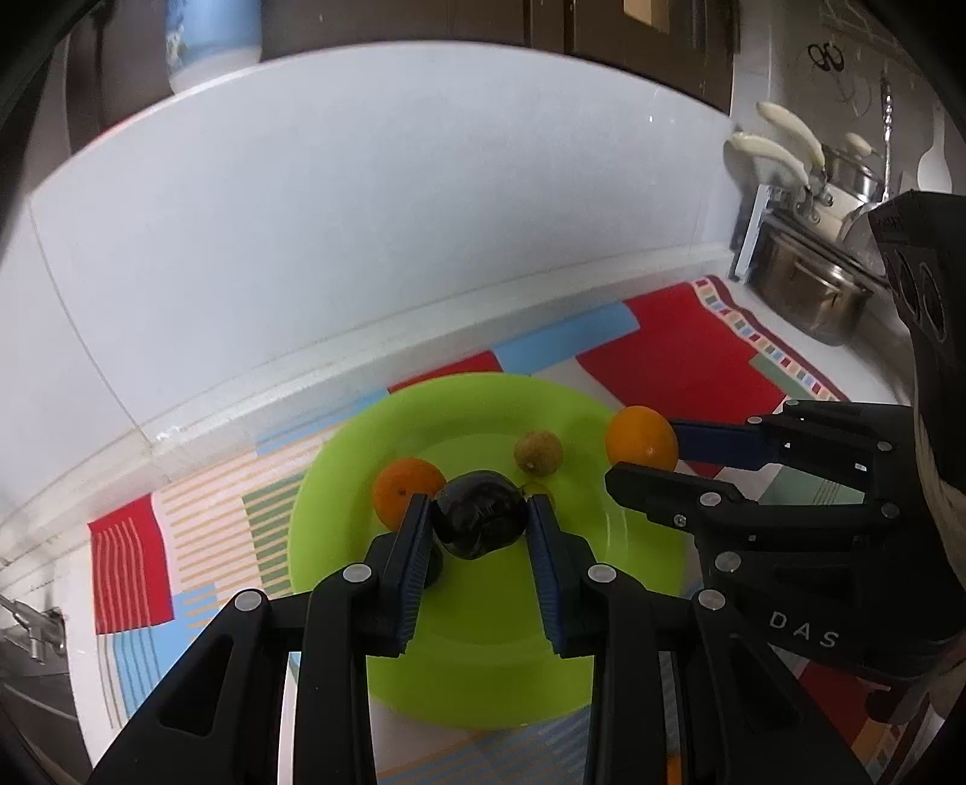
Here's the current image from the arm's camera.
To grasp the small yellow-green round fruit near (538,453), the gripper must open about 3cm.
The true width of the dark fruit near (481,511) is 3cm.
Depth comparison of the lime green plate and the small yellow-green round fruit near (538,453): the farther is the small yellow-green round fruit.
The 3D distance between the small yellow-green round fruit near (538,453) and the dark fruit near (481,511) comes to 11cm.
